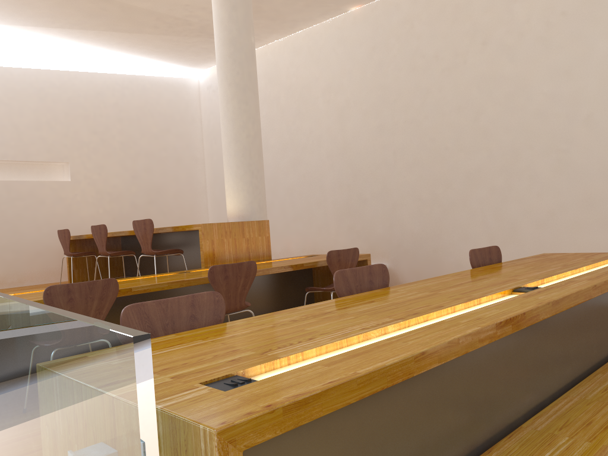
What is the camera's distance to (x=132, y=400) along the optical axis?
0.73 metres

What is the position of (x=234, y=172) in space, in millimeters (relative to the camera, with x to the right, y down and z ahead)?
(-717, -575, 5454)

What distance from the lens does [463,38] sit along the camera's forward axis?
17.7ft

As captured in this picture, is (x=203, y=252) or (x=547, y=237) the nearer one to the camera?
(x=203, y=252)

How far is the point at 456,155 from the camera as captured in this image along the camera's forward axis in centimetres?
554

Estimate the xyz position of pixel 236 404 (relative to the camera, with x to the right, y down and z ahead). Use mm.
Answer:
(-117, 305, 911)

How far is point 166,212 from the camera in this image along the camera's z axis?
27.4 ft

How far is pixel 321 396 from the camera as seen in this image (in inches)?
37.7

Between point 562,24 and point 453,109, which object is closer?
point 562,24

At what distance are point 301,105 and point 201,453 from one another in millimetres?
6633

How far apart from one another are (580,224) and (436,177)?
5.08 feet

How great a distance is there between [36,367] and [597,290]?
1908 millimetres

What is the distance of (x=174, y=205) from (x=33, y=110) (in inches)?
94.7

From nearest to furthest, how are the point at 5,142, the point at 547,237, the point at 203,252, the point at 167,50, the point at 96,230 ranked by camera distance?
the point at 203,252 < the point at 547,237 < the point at 96,230 < the point at 5,142 < the point at 167,50

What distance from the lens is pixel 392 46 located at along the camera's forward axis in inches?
238

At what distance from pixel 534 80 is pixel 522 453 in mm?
4382

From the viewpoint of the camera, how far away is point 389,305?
1842mm

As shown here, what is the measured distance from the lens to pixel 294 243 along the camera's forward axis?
7.39 metres

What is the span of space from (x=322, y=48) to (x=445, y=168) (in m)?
2.43

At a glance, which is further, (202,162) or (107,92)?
(202,162)

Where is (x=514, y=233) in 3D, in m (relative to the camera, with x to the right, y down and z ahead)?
(2.05, 0.05, 5.13)

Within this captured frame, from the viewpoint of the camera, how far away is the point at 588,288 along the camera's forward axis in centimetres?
194

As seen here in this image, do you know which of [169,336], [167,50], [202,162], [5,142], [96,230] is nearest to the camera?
[169,336]
